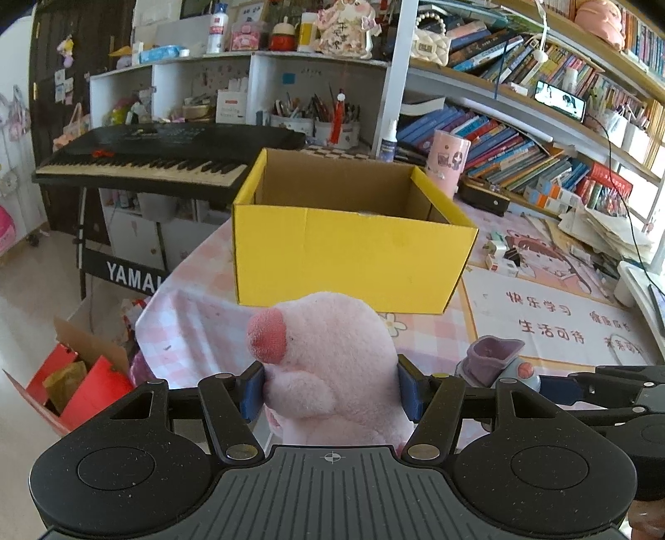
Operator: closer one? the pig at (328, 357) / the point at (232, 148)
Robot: It's the pig at (328, 357).
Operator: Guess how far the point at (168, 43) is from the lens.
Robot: 78.2 cm or so.
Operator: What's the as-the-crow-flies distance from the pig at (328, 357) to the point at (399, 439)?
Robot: They're about 4.4 cm apart.
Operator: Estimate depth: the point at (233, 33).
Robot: Approximately 65.1 cm.
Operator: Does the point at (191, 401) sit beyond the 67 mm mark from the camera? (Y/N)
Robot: Y
